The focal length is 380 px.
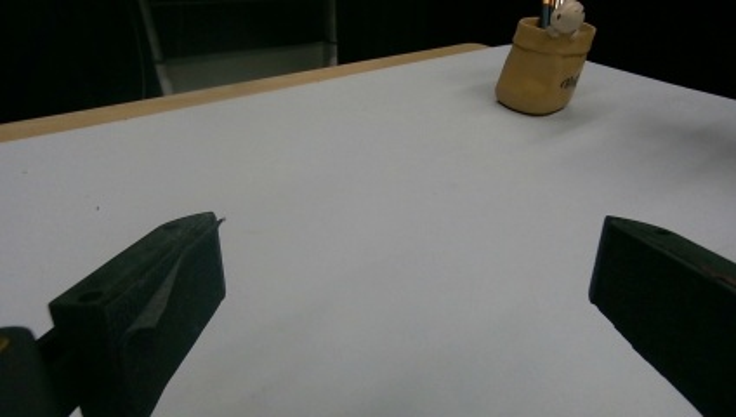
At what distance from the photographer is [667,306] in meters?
0.070

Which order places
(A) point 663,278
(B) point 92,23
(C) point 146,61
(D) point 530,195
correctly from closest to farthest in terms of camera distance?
(A) point 663,278 → (D) point 530,195 → (B) point 92,23 → (C) point 146,61

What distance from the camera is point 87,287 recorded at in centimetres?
5.8

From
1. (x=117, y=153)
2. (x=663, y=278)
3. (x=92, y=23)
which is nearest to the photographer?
(x=663, y=278)

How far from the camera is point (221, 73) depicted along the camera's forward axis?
159.4 cm

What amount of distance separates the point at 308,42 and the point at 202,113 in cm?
154.9

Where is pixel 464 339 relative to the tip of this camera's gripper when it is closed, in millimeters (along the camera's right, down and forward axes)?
(33, 53, 58)

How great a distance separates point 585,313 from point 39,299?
263 mm

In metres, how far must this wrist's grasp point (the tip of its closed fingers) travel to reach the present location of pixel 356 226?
0.119

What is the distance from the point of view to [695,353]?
0.065 metres

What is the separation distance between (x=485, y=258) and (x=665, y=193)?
0.554 feet

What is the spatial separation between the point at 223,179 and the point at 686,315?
25.7 centimetres

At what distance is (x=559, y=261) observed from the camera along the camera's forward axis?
0.698 feet

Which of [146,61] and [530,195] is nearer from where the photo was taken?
[530,195]

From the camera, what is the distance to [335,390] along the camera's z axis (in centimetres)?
14.9

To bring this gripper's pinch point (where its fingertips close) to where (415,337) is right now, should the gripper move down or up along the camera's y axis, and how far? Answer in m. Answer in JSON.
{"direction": "down", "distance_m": 0.052}

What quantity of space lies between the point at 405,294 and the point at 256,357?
76 millimetres

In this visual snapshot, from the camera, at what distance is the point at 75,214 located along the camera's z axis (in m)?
0.227

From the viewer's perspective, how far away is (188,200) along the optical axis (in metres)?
0.243

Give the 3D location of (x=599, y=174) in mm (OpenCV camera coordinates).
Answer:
(181, -26, 291)

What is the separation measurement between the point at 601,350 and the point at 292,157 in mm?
232

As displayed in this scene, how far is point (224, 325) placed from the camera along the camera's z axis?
170mm

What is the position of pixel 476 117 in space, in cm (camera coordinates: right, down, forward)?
(10.8, -9.0, 37.0)

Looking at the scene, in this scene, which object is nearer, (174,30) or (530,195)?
(530,195)

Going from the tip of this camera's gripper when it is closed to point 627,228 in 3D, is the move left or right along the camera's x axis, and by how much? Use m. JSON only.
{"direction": "right", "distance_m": 0.045}

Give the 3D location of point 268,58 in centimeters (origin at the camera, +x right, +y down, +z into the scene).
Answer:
(-44.3, -67.2, 168.0)

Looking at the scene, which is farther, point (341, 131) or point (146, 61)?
point (146, 61)
